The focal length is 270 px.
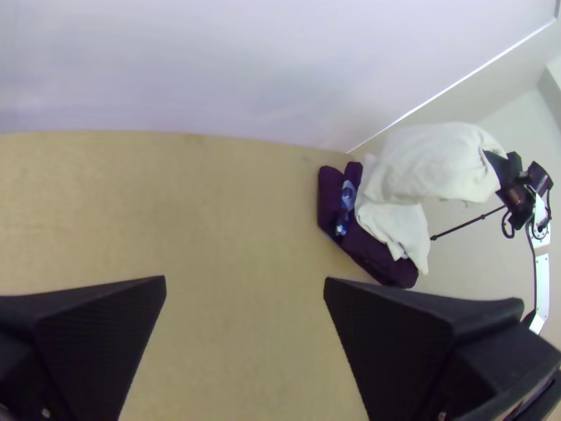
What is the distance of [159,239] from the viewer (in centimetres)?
33.7

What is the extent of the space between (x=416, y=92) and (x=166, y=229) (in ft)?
3.178

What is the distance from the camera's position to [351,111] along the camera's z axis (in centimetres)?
85.6

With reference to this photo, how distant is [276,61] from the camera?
51.3cm

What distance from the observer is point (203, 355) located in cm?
31.0

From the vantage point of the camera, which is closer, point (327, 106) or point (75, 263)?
point (75, 263)

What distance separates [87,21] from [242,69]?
1.076 feet

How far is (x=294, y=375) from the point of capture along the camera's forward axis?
394 millimetres

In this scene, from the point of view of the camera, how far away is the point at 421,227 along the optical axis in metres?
0.637

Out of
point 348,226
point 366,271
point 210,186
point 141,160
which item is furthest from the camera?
point 366,271

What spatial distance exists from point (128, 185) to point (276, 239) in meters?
0.272

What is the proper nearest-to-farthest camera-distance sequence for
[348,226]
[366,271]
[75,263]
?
[75,263] < [348,226] < [366,271]

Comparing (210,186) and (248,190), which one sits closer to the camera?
(210,186)

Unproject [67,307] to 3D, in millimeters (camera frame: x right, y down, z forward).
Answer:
(-46, 22, 43)

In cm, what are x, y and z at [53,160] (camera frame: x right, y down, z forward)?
(-30.0, -7.1, 26.1)

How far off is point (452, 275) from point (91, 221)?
1.712 meters

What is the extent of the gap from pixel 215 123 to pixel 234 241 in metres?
0.365

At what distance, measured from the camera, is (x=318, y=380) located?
424 millimetres

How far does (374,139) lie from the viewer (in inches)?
46.82

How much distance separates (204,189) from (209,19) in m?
0.291

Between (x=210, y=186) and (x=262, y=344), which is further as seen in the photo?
(x=210, y=186)

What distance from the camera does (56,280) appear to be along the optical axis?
0.720 ft

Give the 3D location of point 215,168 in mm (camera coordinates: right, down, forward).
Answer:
(-113, -75, 457)
